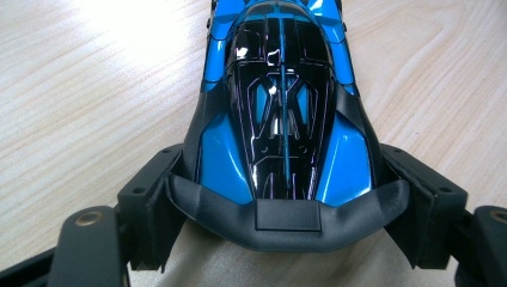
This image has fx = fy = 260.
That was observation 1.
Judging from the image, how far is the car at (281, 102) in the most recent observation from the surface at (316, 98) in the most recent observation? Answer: 1.2 centimetres.
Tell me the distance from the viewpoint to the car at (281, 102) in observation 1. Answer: 8.1 centimetres.
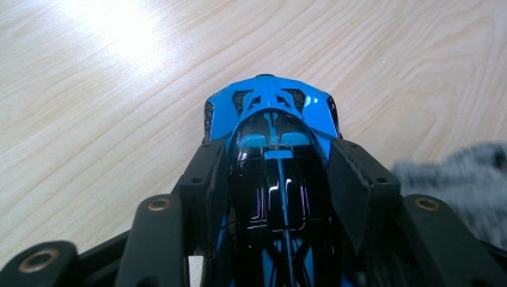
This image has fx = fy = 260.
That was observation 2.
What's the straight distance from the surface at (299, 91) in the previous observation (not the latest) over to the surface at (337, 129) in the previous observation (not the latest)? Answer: 1.7 centimetres.
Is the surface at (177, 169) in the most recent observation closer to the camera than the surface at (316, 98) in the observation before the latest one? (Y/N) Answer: N.
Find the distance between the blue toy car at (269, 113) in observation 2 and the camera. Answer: 11.0 centimetres.
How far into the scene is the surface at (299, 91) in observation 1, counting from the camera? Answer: 8.2 centimetres.
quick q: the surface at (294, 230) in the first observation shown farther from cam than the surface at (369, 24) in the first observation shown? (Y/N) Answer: N.
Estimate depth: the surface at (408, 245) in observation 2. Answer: 6.0 centimetres.
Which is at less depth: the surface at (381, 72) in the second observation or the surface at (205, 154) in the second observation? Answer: The surface at (205, 154) in the second observation.
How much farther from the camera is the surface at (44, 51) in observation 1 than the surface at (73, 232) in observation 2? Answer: 2.7 centimetres.
